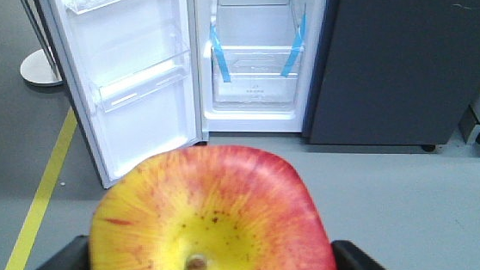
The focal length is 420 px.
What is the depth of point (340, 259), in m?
0.108
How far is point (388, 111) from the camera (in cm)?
137.8
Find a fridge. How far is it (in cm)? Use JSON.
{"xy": [171, 56], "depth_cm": 118.0}
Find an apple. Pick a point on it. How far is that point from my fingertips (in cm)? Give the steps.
Where the fingertips would meet: at (215, 269), depth ~ 12.0 cm
Apple: at (213, 262), depth ~ 10.5 cm
Forward = object depth - fingertip depth = 10.5 - 12.0 = -1.5 cm
Right of the fingertips ~ 0.0 cm
Down from the fingertips ~ -0.6 cm
Total distance = sqrt(forward**2 + right**2 + down**2) = sqrt((-1.5)**2 + 0.0**2 + (-0.6)**2) = 1.6 cm
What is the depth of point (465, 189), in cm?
139.7
